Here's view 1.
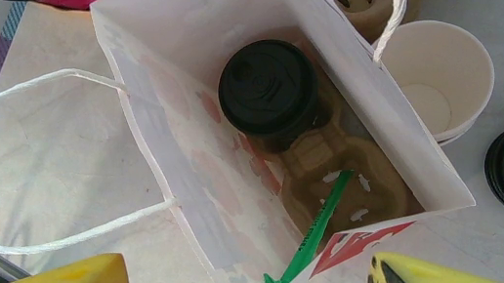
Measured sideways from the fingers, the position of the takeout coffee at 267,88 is 0.020 m right.
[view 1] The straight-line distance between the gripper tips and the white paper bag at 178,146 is 0.159 m.
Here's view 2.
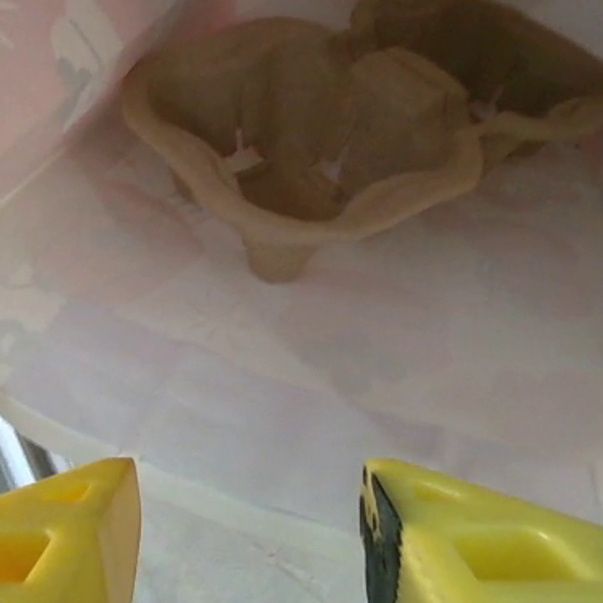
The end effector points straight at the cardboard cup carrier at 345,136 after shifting 0.040 m right and 0.001 m up.
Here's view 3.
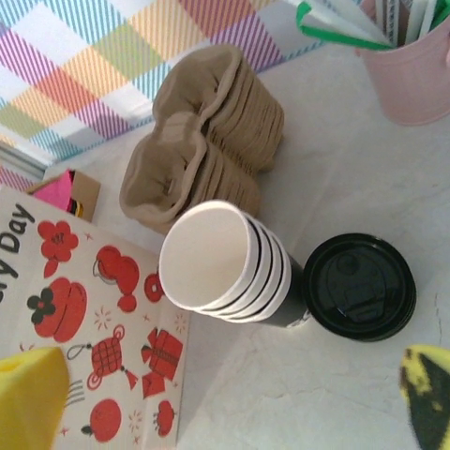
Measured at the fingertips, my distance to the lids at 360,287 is 0.260 m.
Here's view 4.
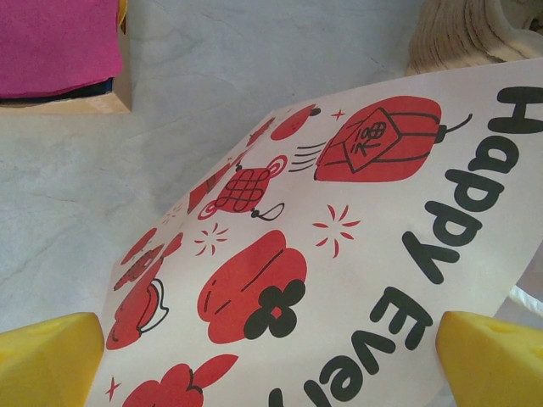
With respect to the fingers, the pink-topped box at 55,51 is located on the left.
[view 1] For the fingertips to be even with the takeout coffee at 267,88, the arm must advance 0.237 m.
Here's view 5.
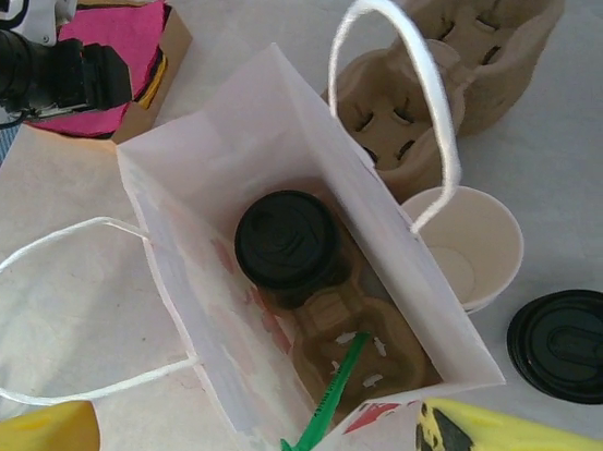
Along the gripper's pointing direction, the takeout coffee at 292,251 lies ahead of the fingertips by 0.242 m.
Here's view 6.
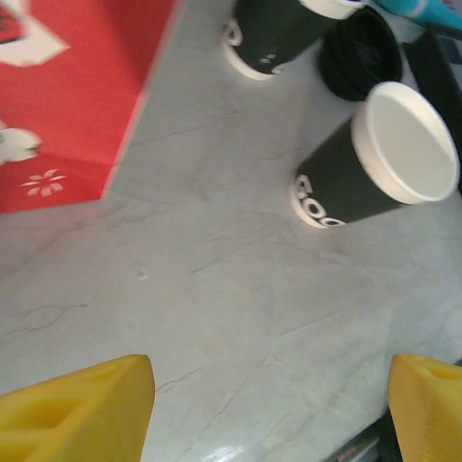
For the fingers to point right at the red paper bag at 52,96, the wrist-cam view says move up.
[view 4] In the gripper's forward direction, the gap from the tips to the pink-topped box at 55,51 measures 0.234 m.
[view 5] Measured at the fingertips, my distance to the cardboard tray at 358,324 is 0.342 m.
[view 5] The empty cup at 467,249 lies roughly 0.329 m from the fingertips.
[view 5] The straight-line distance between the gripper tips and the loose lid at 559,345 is 0.369 m.
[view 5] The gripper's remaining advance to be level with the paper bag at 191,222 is 0.247 m.
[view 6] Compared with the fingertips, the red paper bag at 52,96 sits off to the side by 0.085 m left.
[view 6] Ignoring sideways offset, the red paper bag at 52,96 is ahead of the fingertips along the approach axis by 0.087 m.
